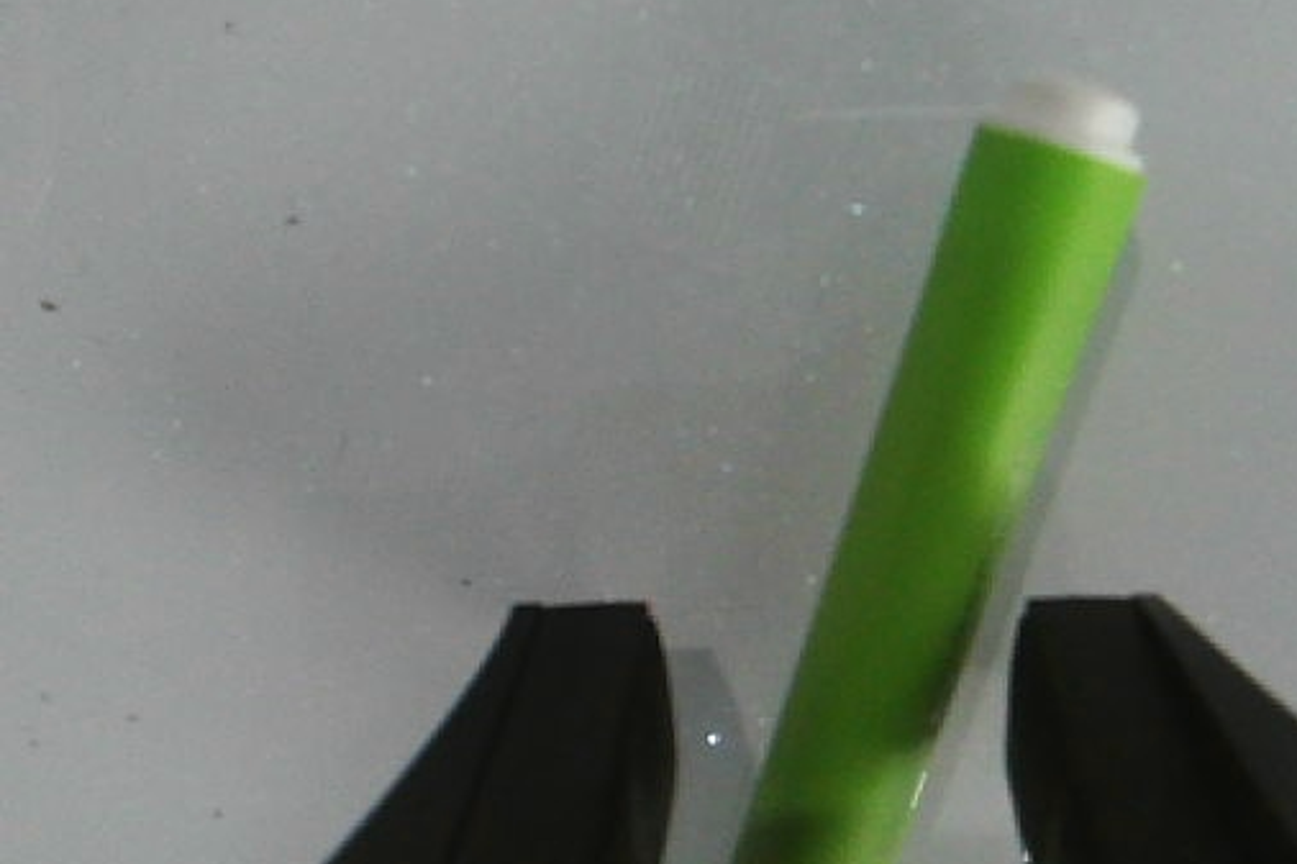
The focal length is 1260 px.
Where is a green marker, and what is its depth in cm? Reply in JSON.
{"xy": [1052, 185], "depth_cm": 10.3}
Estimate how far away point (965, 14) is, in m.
0.12
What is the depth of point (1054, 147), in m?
0.10
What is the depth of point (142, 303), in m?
0.13
